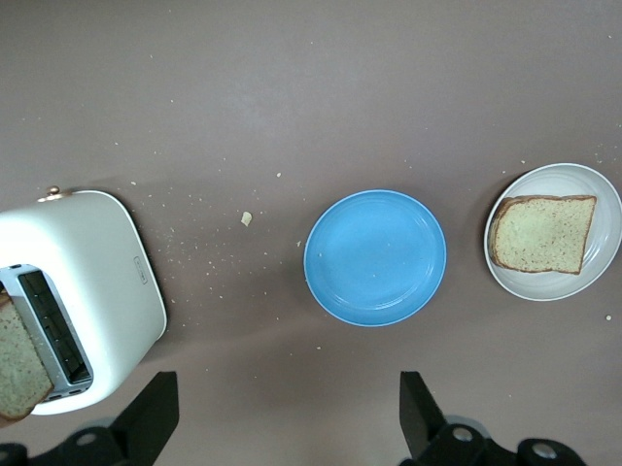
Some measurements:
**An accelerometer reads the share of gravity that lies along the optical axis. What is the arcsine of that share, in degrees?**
Approximately 77°.

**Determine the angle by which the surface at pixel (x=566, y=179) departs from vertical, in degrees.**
Approximately 75°.

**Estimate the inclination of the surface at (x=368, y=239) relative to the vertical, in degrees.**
Approximately 89°.

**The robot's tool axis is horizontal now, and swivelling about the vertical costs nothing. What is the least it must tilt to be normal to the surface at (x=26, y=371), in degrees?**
Approximately 2°.

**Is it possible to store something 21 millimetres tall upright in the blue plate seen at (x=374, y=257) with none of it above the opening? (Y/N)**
N.

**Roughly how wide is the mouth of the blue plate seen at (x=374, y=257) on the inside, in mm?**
Approximately 186 millimetres.

